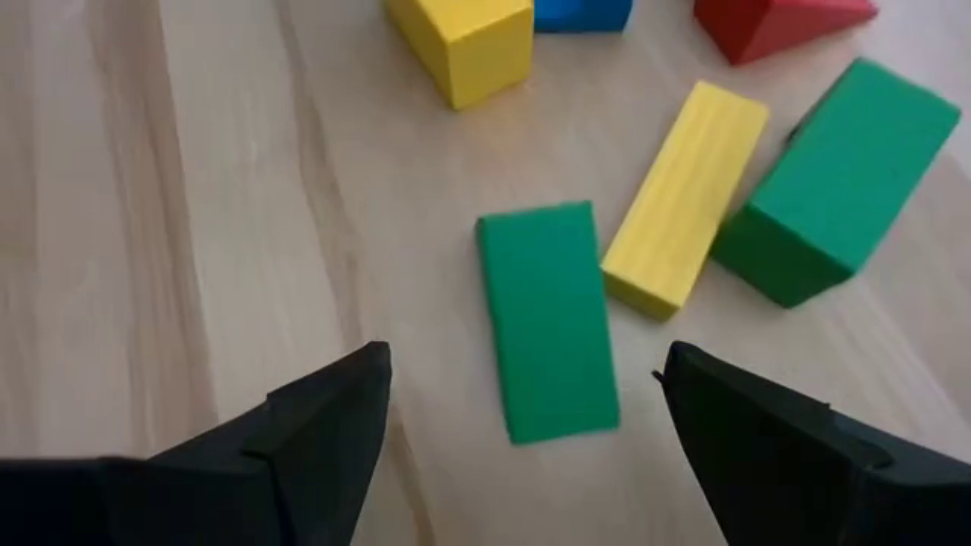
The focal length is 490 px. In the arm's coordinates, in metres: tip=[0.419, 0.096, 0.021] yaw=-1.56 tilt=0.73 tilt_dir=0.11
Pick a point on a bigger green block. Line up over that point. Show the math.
Bigger green block: at (835, 173)
Spot straight below the gripper: (537, 373)
Error right in the picture ≈ 0.077 m
Error up in the picture ≈ 0.046 m
Picture right, in the arm's axes = (cos(yaw), sin(yaw)) = (cos(-1.56), sin(-1.56)) = (0.011, -1.000)
Picture up, in the arm's axes = (-sin(yaw), cos(yaw)) = (1.000, 0.011)
Move = error right × picture right + error up × picture up = 0.077 × (0.011, -1.000) + 0.046 × (1.000, 0.011) = (0.047, -0.076) m
Target = tip + move = (0.419, 0.096) + (0.047, -0.076) = (0.466, 0.020) m
Length of the move = √(0.047² + (-0.076)²) = 0.089 m
Lined up to begin with (within 0.02 m)? 0.089 ≥ 0.02, so no
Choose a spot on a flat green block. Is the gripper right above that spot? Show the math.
Flat green block: at (548, 317)
Spot straight below the gripper: (537, 373)
Error right in the picture ≈ 0.003 m
Error up in the picture ≈ 0.014 m
Picture right, in the arm's axes = (cos(yaw), sin(yaw)) = (cos(-1.56), sin(-1.56)) = (0.011, -1.000)
Picture up, in the arm's axes = (-sin(yaw), cos(yaw)) = (1.000, 0.011)
Move = error right × picture right + error up × picture up = 0.003 × (0.011, -1.000) + 0.014 × (1.000, 0.011) = (0.014, -0.003) m
Target = tip + move = (0.419, 0.096) + (0.014, -0.003) = (0.433, 0.093) m
Length of the move = √(0.014² + (-0.003)²) = 0.014 m
Lined up (within 0.02 m)? 0.014 < 0.02, so yes
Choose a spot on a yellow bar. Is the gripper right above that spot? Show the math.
Yellow bar: at (685, 197)
Spot straight below the gripper: (537, 373)
Error right in the picture ≈ 0.044 m
Error up in the picture ≈ 0.049 m
Picture right, in the arm's axes = (cos(yaw), sin(yaw)) = (cos(-1.56), sin(-1.56)) = (0.011, -1.000)
Picture up, in the arm's axes = (-sin(yaw), cos(yaw)) = (1.000, 0.011)
Move = error right × picture right + error up × picture up = 0.044 × (0.011, -1.000) + 0.049 × (1.000, 0.011) = (0.049, -0.043) m
Target = tip + move = (0.419, 0.096) + (0.049, -0.043) = (0.468, 0.053) m
Length of the move = √(0.049² + (-0.043)²) = 0.065 m
Lined up (within 0.02 m)? 0.065 ≥ 0.02, so no
